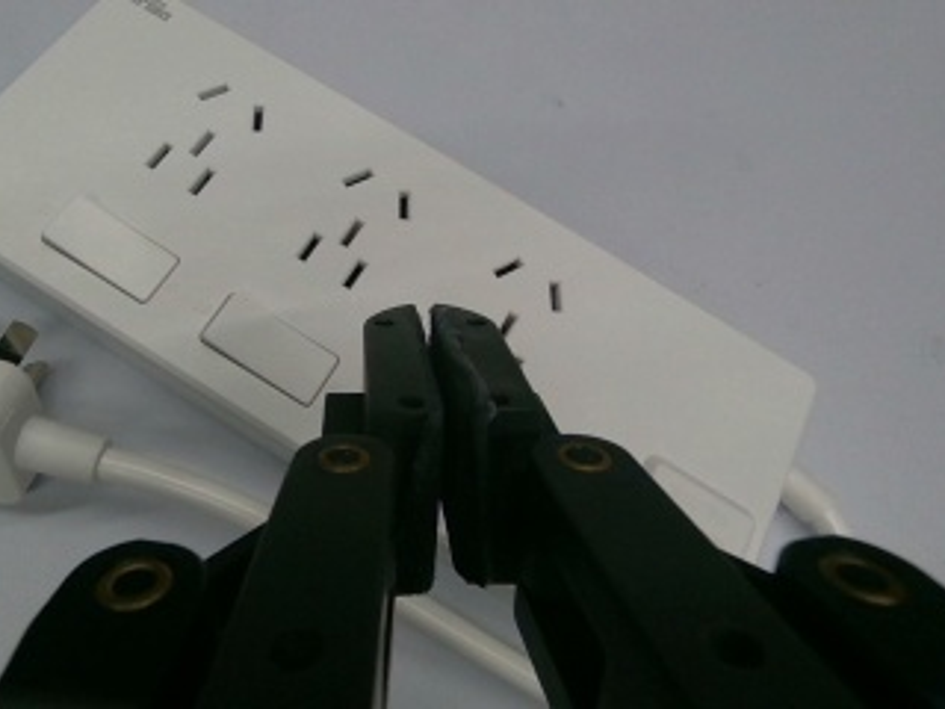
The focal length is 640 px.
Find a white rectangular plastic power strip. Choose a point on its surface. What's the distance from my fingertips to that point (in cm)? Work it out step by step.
Where the fingertips would meet: at (438, 366), depth ≈ 11.2 cm
White rectangular plastic power strip: at (199, 199), depth ≈ 15.4 cm
Ahead = object depth - fingertip depth = 15.4 - 11.2 = 4.2 cm
Right of the fingertips ≈ -5.4 cm
Down from the fingertips ≈ -3.9 cm
Distance = √(ahead² + right² + down²) = √(4.2² + (-5.4)² + (-3.9)²) = 7.9 cm
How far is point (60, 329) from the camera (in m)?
0.165
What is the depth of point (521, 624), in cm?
7.8
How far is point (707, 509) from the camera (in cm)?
14.4
